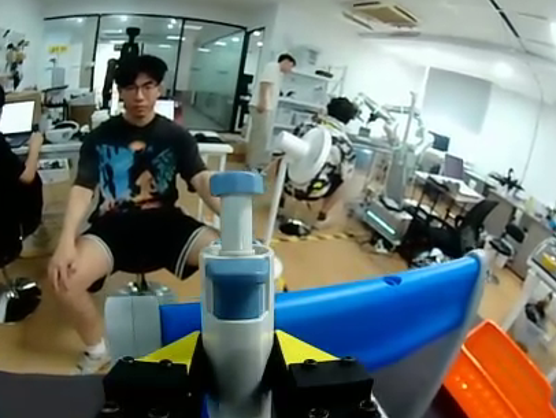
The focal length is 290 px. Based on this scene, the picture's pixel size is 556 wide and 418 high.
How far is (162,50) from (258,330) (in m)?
5.81

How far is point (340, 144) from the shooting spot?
81.89 inches

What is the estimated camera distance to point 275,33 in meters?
4.02

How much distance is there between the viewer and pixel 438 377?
23.8cm

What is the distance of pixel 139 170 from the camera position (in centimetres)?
109.4

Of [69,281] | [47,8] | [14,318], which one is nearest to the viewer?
[69,281]

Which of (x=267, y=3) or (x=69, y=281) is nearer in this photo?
(x=69, y=281)

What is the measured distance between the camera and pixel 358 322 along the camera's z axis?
0.15 m

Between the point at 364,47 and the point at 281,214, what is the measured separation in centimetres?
395.6

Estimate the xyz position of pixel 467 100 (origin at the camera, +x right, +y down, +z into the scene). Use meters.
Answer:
(3.724, -2.090, 4.457)

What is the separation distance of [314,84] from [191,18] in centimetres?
266.1

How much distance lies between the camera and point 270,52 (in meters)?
4.12

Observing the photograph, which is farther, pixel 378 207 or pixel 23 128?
pixel 378 207

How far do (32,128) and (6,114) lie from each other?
9.29 inches

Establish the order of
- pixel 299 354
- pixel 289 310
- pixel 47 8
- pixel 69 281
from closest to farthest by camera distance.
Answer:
pixel 299 354 < pixel 289 310 < pixel 69 281 < pixel 47 8

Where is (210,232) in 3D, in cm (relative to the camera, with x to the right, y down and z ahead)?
(-26.4, 9.1, 111.4)

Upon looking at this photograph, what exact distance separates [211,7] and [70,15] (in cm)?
267.6

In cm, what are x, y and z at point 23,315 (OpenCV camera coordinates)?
(-125.5, 53.1, 96.6)

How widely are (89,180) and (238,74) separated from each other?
506.6cm

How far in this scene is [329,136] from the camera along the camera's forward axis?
1495 millimetres

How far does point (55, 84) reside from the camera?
325.4 cm

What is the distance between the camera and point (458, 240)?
1.92m

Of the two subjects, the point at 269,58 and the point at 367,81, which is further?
the point at 367,81
